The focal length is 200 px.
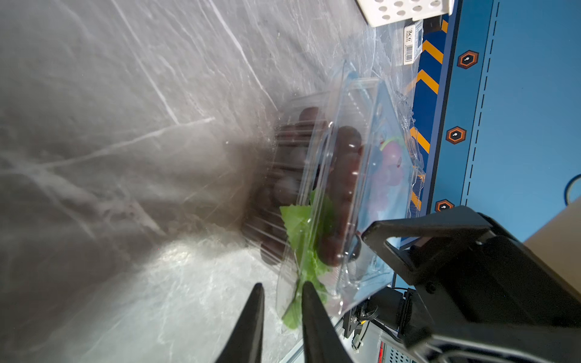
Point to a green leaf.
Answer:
(302, 226)

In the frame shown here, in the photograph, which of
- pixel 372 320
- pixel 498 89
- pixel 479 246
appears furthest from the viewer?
pixel 498 89

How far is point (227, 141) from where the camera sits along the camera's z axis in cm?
12.1

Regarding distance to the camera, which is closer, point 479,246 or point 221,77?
point 221,77

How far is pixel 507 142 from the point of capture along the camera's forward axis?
50.7 centimetres

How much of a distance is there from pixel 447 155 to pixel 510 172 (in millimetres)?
131

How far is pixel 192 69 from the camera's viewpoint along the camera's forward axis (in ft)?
0.330

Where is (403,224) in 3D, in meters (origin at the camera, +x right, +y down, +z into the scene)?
(0.071, 0.026, 0.122)

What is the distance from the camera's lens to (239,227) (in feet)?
0.449

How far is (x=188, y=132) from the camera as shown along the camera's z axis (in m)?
0.103

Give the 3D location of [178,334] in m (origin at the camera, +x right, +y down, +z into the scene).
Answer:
(-0.058, 0.081, 0.113)

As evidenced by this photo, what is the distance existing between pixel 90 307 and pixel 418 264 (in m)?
0.186

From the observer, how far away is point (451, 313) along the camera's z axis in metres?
0.134

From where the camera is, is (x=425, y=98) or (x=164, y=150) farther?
(x=425, y=98)

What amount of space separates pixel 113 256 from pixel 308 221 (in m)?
0.089

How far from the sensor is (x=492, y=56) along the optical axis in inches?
20.69

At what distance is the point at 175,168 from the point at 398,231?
0.424ft

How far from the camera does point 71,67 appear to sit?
0.229ft
